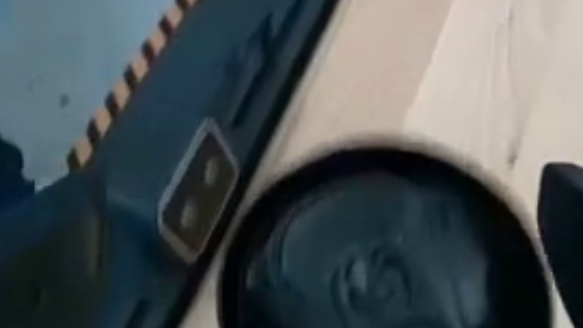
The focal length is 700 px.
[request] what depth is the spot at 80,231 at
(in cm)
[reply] Close to 9.3 cm.
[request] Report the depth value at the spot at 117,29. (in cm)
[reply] It's roughly 142.0 cm from the lens.
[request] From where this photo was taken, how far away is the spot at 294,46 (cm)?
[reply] I'd say 32.6 cm.
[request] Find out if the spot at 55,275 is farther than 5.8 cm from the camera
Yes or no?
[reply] yes
